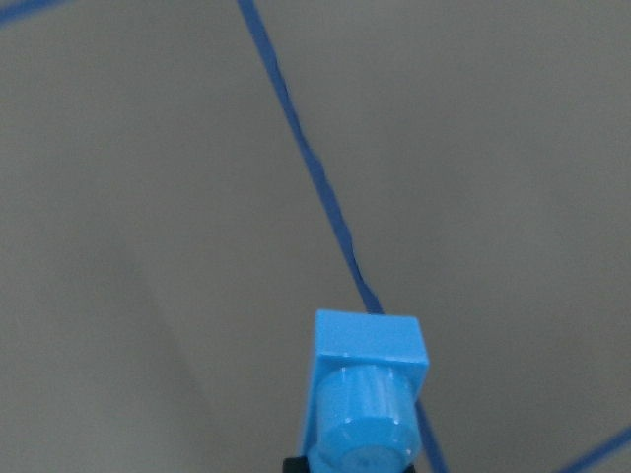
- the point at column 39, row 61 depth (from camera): 253 mm
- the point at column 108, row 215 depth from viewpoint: 261 mm
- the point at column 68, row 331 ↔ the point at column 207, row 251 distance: 89 mm
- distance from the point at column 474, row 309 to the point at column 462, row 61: 159 mm
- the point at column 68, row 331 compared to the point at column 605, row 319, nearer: the point at column 68, row 331
